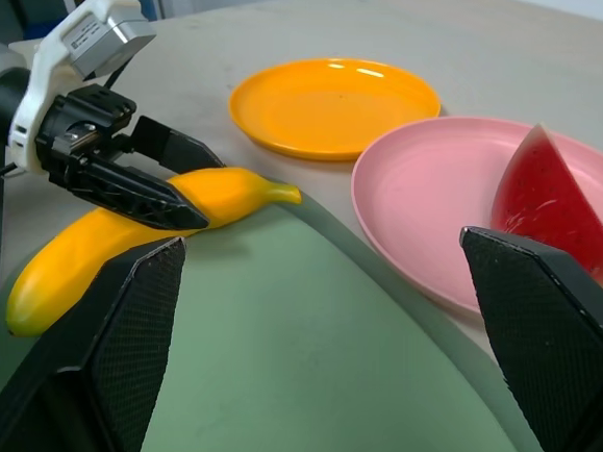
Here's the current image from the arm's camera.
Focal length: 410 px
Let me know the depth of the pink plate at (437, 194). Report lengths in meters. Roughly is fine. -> 0.30 meters
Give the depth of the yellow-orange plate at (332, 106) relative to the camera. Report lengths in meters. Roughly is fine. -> 0.41 meters
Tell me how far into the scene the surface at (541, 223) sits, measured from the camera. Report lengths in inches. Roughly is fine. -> 9 inches
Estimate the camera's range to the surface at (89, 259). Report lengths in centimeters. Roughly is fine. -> 22 centimeters
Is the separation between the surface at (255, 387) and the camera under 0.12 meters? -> no
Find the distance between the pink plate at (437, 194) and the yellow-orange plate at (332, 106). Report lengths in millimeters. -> 165 millimeters
